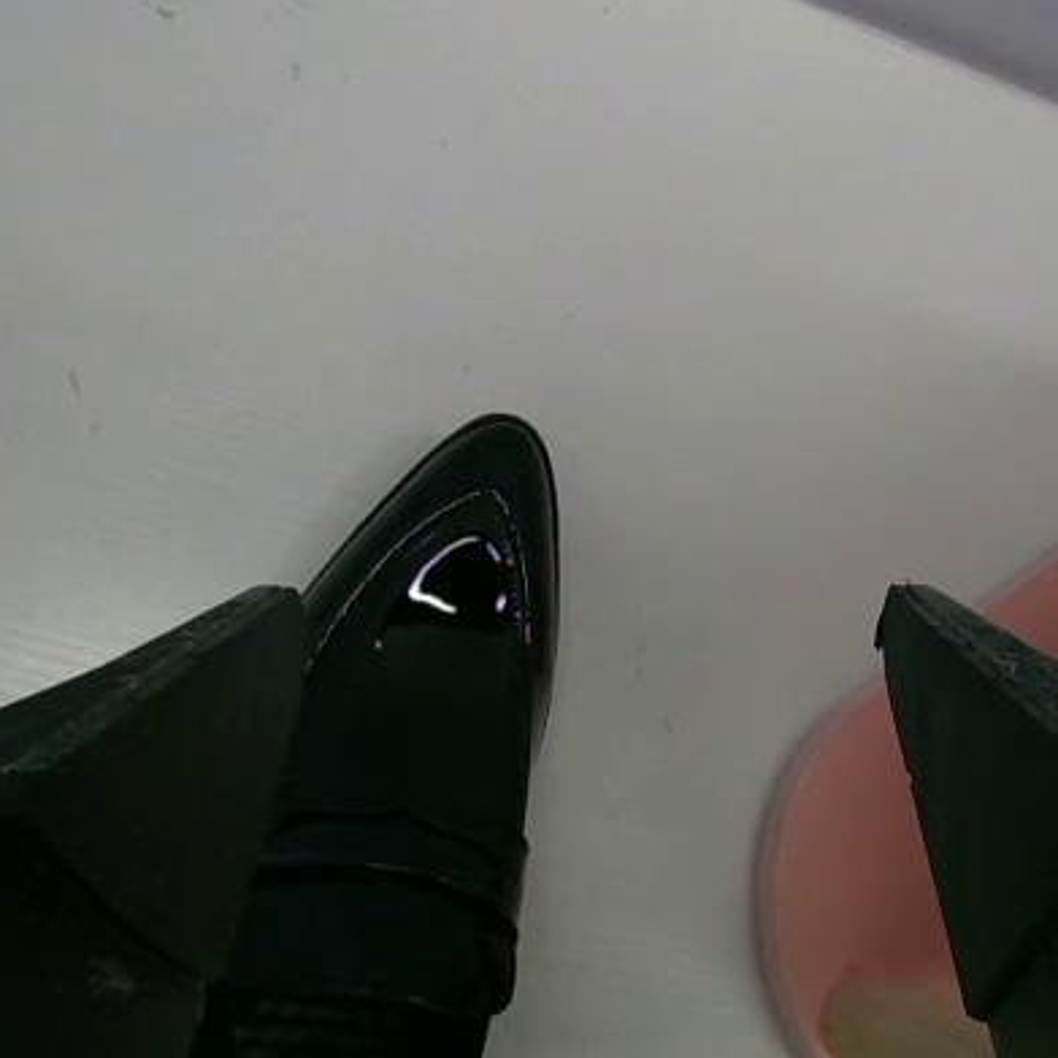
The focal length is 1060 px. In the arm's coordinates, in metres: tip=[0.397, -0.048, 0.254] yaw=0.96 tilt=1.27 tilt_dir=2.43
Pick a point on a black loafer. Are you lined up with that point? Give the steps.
Black loafer: at (374, 953)
Where the gripper would land, going straight down: (433, 743)
Error right in the picture ≈ -0.014 m
Error up in the picture ≈ -0.052 m
Picture right, in the arm's axes = (cos(yaw), sin(yaw)) = (cos(0.96), sin(0.96)) = (0.574, 0.819)
Picture up, in the arm's axes = (-sin(yaw), cos(yaw)) = (-0.819, 0.574)
Move = error right · picture right + error up · picture up = -0.014 · (0.574, 0.819) + (-0.052) · (-0.819, 0.574) = (0.035, -0.041) m
Goal = tip + move = (0.397, -0.048) + (0.035, -0.041) = (0.432, -0.089) m
Distance to move = √(0.035² + (-0.041)²) = 0.054 m
Lined up (within 0.02 m)? 0.054 ≥ 0.02, so no
